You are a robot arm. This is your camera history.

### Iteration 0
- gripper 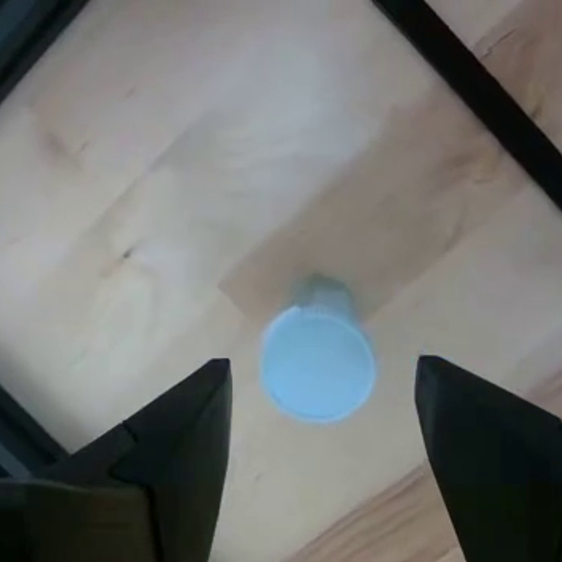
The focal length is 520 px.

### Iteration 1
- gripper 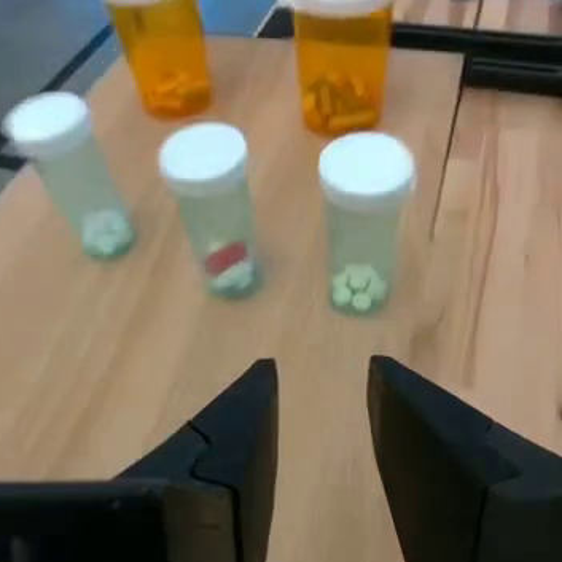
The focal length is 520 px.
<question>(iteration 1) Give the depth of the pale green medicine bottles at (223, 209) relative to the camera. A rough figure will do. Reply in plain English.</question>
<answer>The camera's distance to the pale green medicine bottles at (223, 209) comes out to 16 cm.</answer>
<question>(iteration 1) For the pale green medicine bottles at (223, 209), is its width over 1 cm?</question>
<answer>yep</answer>
